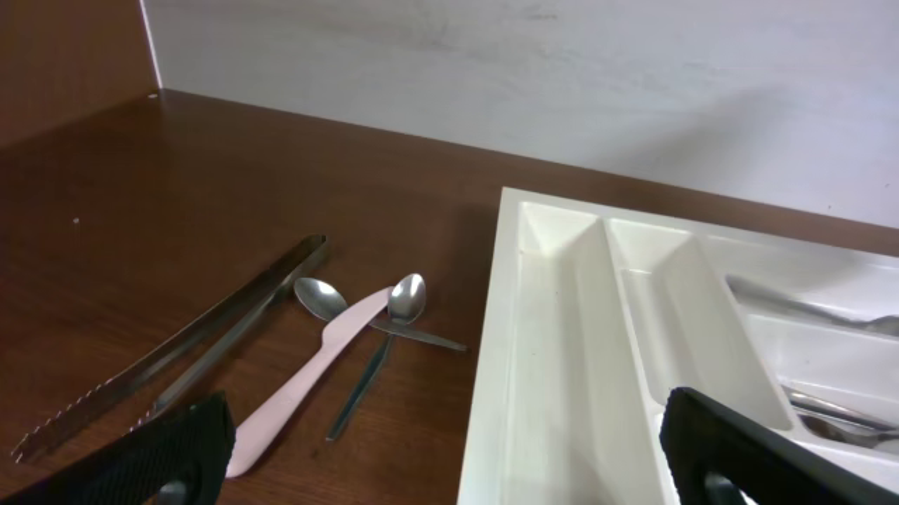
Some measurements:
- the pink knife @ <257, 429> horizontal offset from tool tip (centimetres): 10.6 to the left
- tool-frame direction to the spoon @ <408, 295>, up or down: down
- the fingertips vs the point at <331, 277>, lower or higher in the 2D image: lower
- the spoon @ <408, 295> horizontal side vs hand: left
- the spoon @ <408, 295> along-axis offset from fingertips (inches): 8.4
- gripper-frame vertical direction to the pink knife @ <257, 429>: down
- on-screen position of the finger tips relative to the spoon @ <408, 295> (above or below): below
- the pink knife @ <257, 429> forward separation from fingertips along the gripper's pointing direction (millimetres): 111
